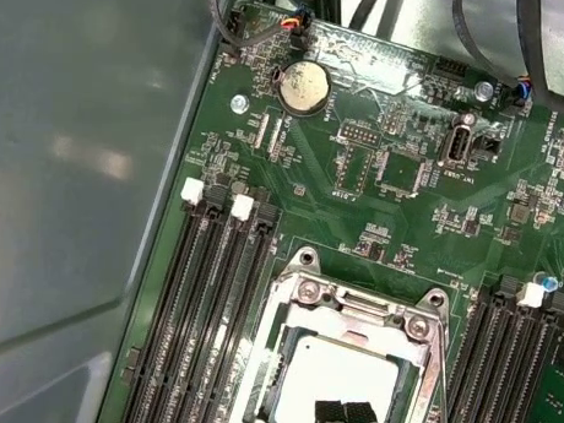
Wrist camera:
From the lens, the cpu cover at column 347, row 310 is about 0.193 m away.
The camera is separated from the point at column 395, row 6 by 0.213 m.
The 3D distance between the point at column 266, row 19 and the cpu cover at column 347, row 310 comes to 0.125 m.
Going straight from the point at column 443, row 114 to the point at column 26, row 163 covers 0.153 m.
Ranking the point at column 370, row 36 and the point at column 26, row 163 by depth, the farther comes out as the point at column 370, row 36.
The straight-line distance between the point at column 370, row 36 and the point at column 162, row 313 is 0.144 m.
The camera depth at the point at column 266, row 19 is 0.204 m.
